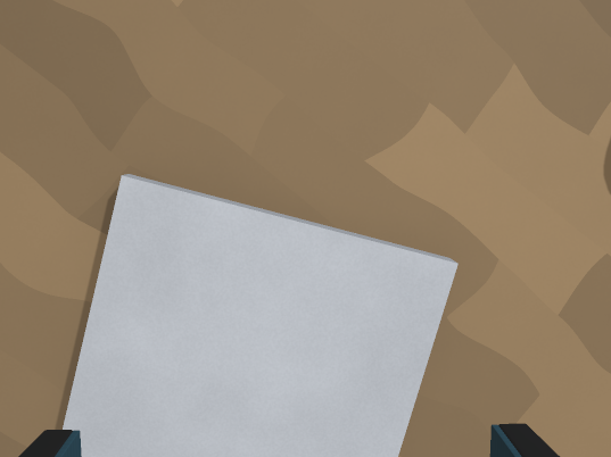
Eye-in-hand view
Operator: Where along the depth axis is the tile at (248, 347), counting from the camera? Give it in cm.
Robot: 16.9 cm, roughly.
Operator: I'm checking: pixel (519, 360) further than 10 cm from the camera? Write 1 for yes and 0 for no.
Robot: 1
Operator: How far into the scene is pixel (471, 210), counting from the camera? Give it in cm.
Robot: I'd estimate 17.5 cm.
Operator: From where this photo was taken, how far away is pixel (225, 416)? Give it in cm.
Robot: Maybe 17.2 cm.
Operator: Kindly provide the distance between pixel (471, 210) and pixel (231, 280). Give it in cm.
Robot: About 7.6 cm, straight-line.
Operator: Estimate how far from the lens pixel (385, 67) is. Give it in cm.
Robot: The camera is 16.6 cm from pixel (385, 67).
